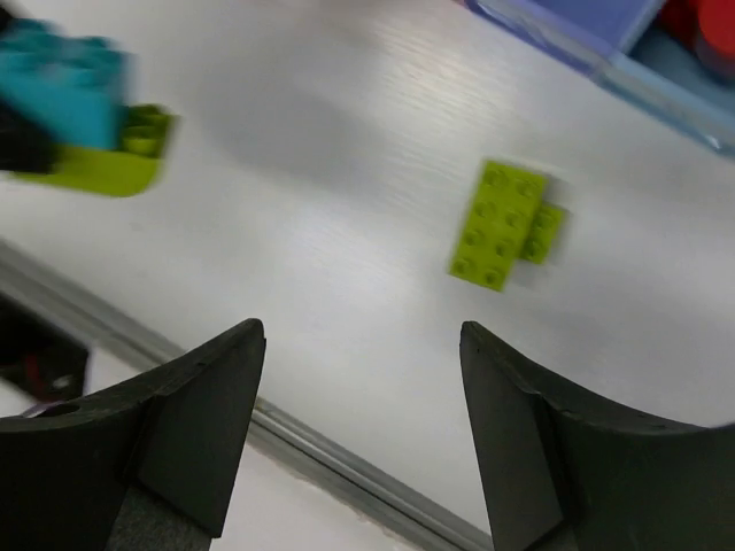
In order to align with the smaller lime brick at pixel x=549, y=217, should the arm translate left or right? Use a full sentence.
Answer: With the gripper as reference, the smaller lime brick at pixel x=549, y=217 sits to the right.
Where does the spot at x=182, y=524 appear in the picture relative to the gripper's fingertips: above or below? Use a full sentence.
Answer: In the picture, the spot at x=182, y=524 is below the gripper's fingertips.
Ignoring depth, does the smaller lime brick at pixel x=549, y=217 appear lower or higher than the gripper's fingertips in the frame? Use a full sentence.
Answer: In the frame, the smaller lime brick at pixel x=549, y=217 appears higher than the gripper's fingertips.
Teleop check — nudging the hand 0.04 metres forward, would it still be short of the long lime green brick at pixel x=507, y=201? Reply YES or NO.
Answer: YES
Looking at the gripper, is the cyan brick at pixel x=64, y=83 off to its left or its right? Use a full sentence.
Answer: Relative to the end effector, the cyan brick at pixel x=64, y=83 falls on the left.
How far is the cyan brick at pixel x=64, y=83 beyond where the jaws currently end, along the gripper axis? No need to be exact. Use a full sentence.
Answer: Along where the gripper points, the separation between its tips and the cyan brick at pixel x=64, y=83 is 0.05 metres.
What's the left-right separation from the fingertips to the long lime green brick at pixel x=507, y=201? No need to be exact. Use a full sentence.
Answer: With respect to the gripper tips, the lateral displacement of the long lime green brick at pixel x=507, y=201 is 0.07 metres right.
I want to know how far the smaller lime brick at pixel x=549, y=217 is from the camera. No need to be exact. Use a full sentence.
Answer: The smaller lime brick at pixel x=549, y=217 has a depth from the camera of 0.24 metres.
